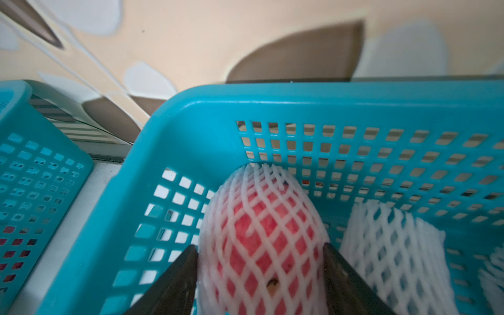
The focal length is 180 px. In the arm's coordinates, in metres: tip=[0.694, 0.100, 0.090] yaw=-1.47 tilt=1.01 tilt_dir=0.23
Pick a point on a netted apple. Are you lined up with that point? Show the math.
Netted apple: pixel (262, 218)
Where the gripper would land, going straight down: (257, 255)
Gap right in the image ≈ 0.005 m
Gap up in the image ≈ 0.015 m
Image right, in the arm's axes = (cos(yaw), sin(yaw)) = (cos(-1.47), sin(-1.47)) = (0.101, -0.995)
Image up, in the arm's axes = (-sin(yaw), cos(yaw)) = (0.995, 0.101)
Move = gap right × image right + gap up × image up = 0.005 × (0.101, -0.995) + 0.015 × (0.995, 0.101) = (0.015, -0.003) m
Target = tip + move = (0.694, 0.100) + (0.015, -0.003) = (0.709, 0.097) m
Distance to move = √(0.015² + (-0.003)²) = 0.015 m
Lined up (within 0.02 m)? 0.015 < 0.02, so yes
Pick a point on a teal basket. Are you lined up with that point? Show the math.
Teal basket: pixel (272, 103)
Where the gripper would land, going straight down: (257, 255)
Gap right in the image ≈ 0.015 m
Gap up in the image ≈ 0.064 m
Image right, in the arm's axes = (cos(yaw), sin(yaw)) = (cos(-1.47), sin(-1.47)) = (0.101, -0.995)
Image up, in the arm's axes = (-sin(yaw), cos(yaw)) = (0.995, 0.101)
Move = gap right × image right + gap up × image up = 0.015 × (0.101, -0.995) + 0.064 × (0.995, 0.101) = (0.065, -0.008) m
Target = tip + move = (0.694, 0.100) + (0.065, -0.008) = (0.759, 0.092) m
Distance to move = √(0.065² + (-0.008)²) = 0.065 m
Lined up (within 0.02 m)? 0.065 ≥ 0.02, so no
